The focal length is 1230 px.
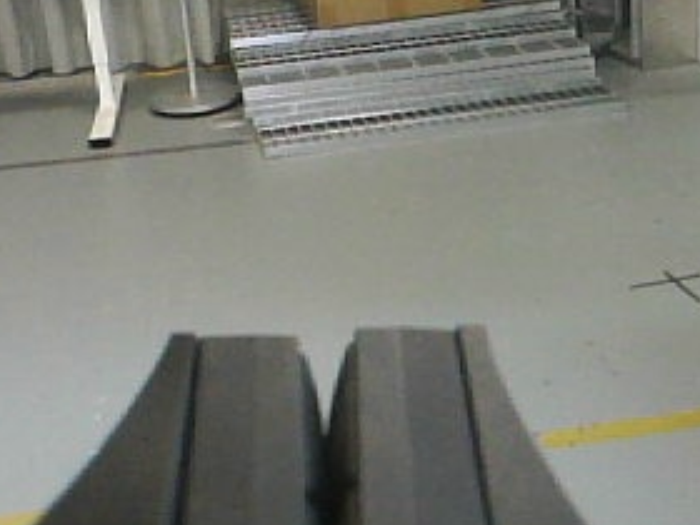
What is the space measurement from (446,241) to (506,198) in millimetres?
251

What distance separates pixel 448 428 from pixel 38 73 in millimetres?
4000

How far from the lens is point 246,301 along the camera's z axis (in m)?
2.363

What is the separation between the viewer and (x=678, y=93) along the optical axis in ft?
10.908

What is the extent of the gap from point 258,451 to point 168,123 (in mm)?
3404

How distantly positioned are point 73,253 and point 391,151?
86.5cm

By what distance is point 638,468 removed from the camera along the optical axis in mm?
1792

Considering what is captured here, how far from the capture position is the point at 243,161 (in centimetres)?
309.6

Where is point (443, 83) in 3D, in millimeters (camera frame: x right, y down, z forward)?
(254, -479, 3286)

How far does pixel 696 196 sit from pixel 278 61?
1.238 metres

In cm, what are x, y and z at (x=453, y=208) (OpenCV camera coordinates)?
(22.8, -11.8, 271.0)

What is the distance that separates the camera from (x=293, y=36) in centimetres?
342.0

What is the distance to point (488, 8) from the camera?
11.458 feet

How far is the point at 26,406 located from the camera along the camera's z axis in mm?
2074

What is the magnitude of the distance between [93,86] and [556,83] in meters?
1.464

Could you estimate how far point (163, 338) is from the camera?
223.7cm

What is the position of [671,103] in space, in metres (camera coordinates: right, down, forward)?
(0.851, -0.421, 3.262)

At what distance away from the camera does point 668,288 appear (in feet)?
7.499
